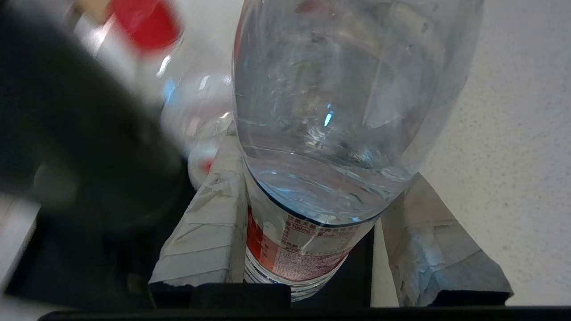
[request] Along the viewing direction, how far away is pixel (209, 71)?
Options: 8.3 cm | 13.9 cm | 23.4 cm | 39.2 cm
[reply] 39.2 cm
